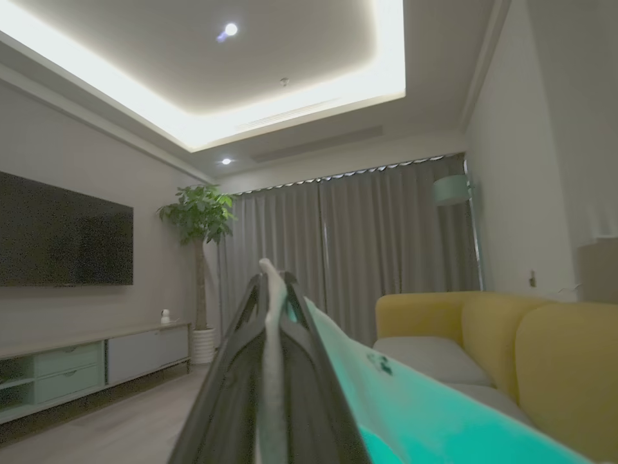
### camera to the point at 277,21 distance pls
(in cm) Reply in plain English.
The point at 277,21 lies at roughly 223.7 cm from the camera.

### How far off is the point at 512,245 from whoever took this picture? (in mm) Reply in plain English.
The distance between the lens and the point at 512,245 is 2225 mm.

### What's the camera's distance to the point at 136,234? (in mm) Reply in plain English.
The z-distance from the camera to the point at 136,234 is 2785 mm.

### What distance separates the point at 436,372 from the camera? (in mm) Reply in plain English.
From the viewpoint of this photo, the point at 436,372 is 1439 mm away.

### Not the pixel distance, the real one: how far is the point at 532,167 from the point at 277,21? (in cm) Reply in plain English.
In the real scene, the point at 532,167 and the point at 277,21 are separated by 180.7 cm, point to point.

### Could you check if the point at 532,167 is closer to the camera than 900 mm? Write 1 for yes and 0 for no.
0

